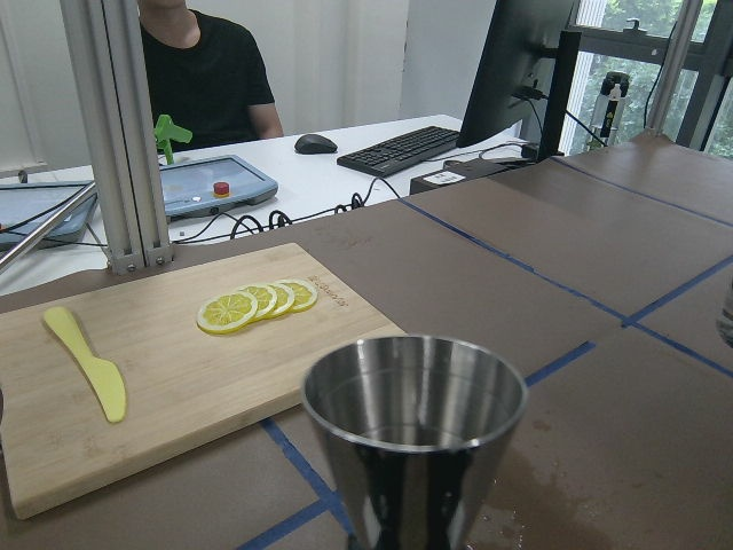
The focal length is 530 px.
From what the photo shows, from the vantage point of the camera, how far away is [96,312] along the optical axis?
1.676ft

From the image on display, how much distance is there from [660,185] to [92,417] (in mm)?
990

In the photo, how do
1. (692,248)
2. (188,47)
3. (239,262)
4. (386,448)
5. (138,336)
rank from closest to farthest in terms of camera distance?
(386,448), (138,336), (239,262), (692,248), (188,47)

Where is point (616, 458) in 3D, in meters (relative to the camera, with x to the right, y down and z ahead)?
(0.194, 0.141, 0.413)

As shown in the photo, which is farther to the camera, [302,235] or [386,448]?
[302,235]

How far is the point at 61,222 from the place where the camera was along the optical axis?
85.9 centimetres

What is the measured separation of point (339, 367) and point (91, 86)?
48.2cm

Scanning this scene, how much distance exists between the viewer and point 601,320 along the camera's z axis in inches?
22.90

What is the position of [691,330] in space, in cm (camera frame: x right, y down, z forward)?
(35.0, 5.7, 57.4)

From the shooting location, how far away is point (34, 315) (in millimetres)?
500

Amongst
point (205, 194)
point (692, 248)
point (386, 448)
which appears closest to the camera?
point (386, 448)

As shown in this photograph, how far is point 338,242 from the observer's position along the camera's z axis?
70.9 centimetres

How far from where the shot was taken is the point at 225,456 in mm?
394

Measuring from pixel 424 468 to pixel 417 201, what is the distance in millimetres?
764

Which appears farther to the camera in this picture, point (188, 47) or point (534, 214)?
point (188, 47)

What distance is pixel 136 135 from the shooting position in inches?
21.33

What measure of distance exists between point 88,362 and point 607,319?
1.693ft

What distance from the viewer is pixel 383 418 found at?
5.78 inches

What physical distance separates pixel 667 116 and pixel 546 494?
1.134m

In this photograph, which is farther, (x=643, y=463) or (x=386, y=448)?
(x=643, y=463)

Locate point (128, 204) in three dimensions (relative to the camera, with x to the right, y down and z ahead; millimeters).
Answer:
(-253, -78, 566)

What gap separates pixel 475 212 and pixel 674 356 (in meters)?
0.368

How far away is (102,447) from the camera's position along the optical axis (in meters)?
0.374
